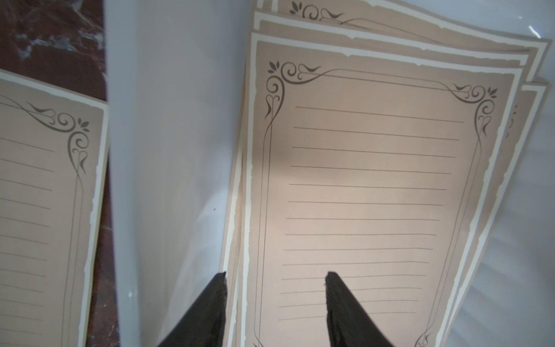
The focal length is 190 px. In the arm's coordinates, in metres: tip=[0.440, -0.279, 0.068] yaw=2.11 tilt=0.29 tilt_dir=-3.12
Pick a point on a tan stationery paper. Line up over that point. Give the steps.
Tan stationery paper: pixel (55, 122)
Going straight down, the gripper lands at: (266, 232)
Error right in the image ≈ -0.124 m
Error up in the image ≈ 0.074 m
Image right, in the arm's axes = (cos(yaw), sin(yaw)) = (cos(2.11), sin(2.11)) = (-0.513, 0.858)
Image up, in the arm's axes = (-sin(yaw), cos(yaw)) = (-0.858, -0.513)
Move = error right × image right + error up × image up = -0.124 × (-0.513, 0.858) + 0.074 × (-0.858, -0.513) = (0.000, -0.144) m
Target = tip + move = (0.440, -0.279) + (0.000, -0.144) = (0.440, -0.423) m
Distance to move = √(0.000² + (-0.144)²) = 0.144 m
Lined up before the move (within 0.02 m)? 0.144 ≥ 0.02, so no
